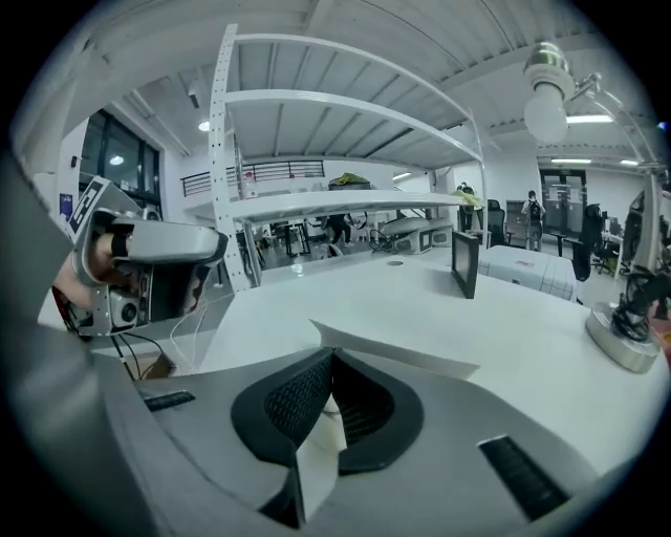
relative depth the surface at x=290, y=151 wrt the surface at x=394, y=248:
-23.1 cm.
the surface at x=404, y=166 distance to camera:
129.3 cm.
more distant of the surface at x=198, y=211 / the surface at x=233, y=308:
The surface at x=198, y=211.
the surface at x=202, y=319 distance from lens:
128.3 cm.
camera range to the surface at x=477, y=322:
18.3 cm.
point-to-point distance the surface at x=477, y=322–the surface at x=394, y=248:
98.3 cm.
